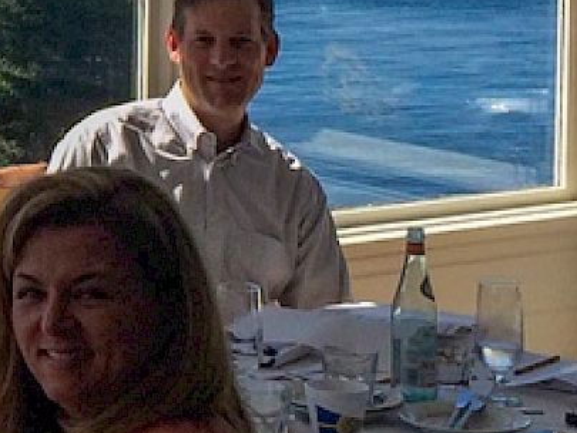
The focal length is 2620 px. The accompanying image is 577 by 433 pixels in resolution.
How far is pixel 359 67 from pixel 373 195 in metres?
0.30

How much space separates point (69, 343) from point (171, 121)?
2644mm

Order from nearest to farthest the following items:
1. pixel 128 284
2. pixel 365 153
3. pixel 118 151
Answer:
pixel 128 284 < pixel 118 151 < pixel 365 153

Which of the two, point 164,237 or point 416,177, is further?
point 416,177

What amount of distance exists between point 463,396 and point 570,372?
0.31 metres

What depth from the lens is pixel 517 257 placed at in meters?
6.13

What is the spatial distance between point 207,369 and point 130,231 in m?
0.13

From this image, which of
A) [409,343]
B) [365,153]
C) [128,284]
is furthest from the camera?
[365,153]

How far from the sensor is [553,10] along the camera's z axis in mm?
6263

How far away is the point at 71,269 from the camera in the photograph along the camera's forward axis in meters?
2.22

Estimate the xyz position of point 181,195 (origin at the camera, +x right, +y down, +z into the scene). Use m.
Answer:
(-0.20, -0.04, 4.88)

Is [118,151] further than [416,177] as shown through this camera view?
No

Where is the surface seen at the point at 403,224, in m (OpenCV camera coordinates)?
(0.26, 0.02, 5.97)

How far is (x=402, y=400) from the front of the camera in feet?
12.0

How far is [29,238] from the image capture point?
225cm

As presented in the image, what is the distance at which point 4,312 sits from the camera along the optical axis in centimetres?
231

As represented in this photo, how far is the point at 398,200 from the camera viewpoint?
19.7 feet

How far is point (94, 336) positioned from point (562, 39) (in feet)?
13.7

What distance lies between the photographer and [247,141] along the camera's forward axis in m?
4.88

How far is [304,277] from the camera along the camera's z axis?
4905 millimetres

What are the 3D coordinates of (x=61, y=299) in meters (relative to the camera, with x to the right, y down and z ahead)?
(-0.19, 0.07, 2.22)

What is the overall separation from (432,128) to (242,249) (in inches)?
51.5

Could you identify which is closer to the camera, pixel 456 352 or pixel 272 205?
pixel 456 352
